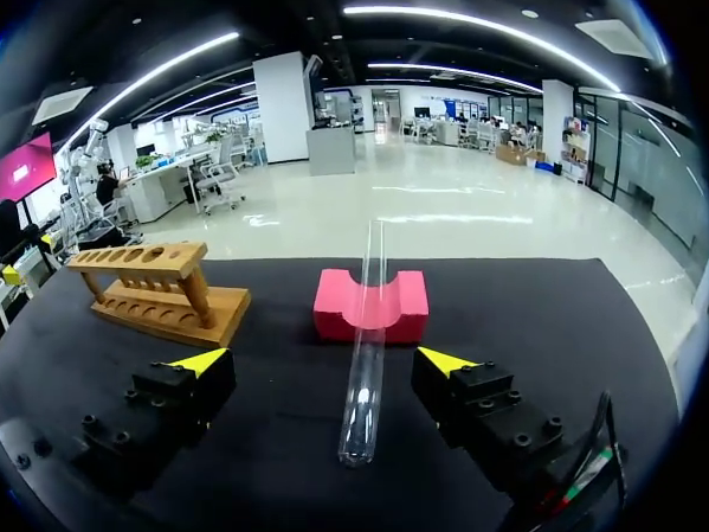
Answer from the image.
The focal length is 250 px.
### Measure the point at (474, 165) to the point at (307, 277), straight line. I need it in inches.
Approximately 188.9 inches.

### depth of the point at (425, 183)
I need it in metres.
The depth is 3.144 metres.

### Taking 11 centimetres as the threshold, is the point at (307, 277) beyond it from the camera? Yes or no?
Yes.

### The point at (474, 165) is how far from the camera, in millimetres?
Depth: 4025 millimetres.

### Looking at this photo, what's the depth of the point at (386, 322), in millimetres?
It's 175 millimetres away.

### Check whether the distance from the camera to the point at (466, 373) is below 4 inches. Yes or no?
Yes.

